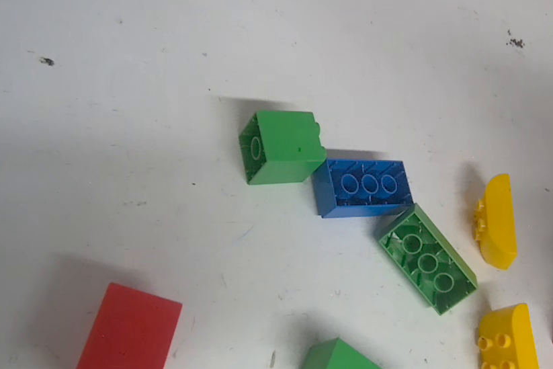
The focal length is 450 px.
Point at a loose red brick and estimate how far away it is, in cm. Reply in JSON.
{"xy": [127, 344], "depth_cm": 18.5}
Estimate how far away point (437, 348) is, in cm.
30.3
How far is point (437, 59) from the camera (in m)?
0.43
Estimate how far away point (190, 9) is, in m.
0.30
